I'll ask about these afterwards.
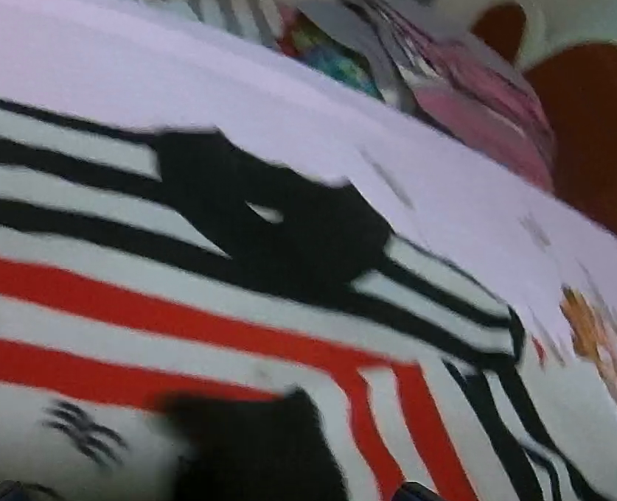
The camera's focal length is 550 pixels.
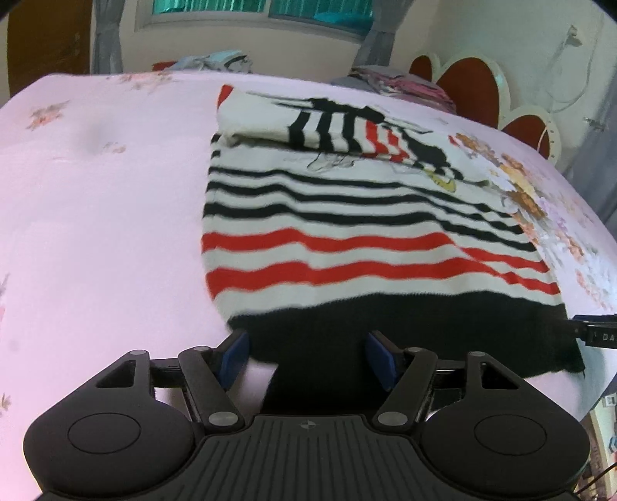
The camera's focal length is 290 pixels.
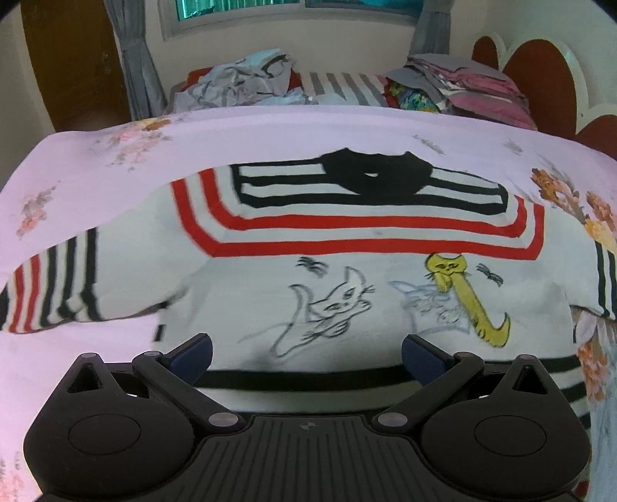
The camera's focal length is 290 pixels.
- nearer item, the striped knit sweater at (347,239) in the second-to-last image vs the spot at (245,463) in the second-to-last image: The spot at (245,463) in the second-to-last image
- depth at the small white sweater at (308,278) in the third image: 10.6 inches
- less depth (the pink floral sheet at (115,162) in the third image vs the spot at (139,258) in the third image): The spot at (139,258) in the third image
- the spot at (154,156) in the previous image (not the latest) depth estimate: 10.6 inches
